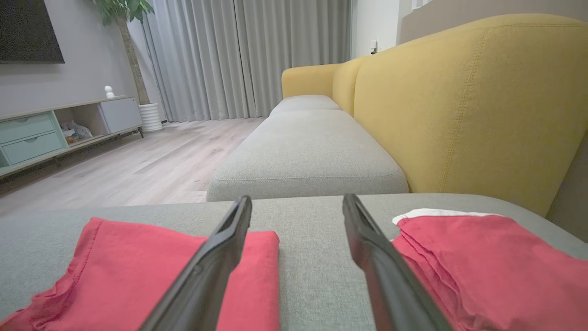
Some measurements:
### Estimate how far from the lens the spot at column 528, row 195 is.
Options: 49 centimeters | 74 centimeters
49 centimeters

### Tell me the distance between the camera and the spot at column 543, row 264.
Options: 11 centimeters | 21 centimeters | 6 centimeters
21 centimeters

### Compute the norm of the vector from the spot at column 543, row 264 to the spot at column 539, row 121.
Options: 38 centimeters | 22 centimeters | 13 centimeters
38 centimeters

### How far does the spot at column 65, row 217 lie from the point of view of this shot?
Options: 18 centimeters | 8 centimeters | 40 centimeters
40 centimeters

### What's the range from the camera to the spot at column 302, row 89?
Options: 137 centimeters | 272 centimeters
272 centimeters

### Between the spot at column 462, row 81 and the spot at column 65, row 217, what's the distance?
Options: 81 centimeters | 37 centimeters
81 centimeters

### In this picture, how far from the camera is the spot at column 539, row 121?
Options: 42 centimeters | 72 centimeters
42 centimeters

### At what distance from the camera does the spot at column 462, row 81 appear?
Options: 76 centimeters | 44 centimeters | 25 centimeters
44 centimeters

